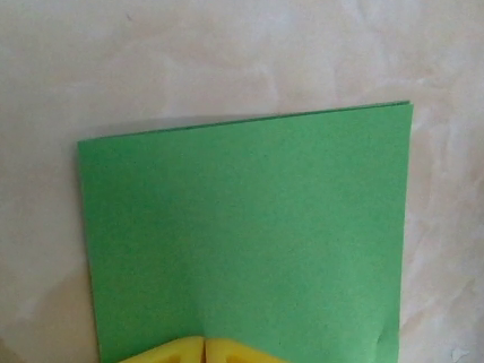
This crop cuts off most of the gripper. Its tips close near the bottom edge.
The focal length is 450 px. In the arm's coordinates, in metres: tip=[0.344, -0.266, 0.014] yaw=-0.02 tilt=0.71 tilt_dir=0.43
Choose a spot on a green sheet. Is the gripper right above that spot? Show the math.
Green sheet: at (252, 232)
Spot straight below the gripper: (199, 357)
Offset right in the picture: about 0.012 m
Offset up in the picture: about 0.026 m
Picture right, in the arm's axes = (cos(yaw), sin(yaw)) = (cos(-0.02), sin(-0.02)) = (1.000, -0.020)
Picture up, in the arm's axes = (-sin(yaw), cos(yaw)) = (0.020, 1.000)
Move = offset right * picture right + offset up * picture up = 0.012 * (1.000, -0.020) + 0.026 * (0.020, 1.000) = (0.013, 0.026) m
Target = tip + move = (0.344, -0.266) + (0.013, 0.026) = (0.357, -0.240) m
Distance to move = sqrt(0.013^2 + 0.026^2) = 0.029 m
Lined up (within 0.02 m)? 0.029 >= 0.02, so no
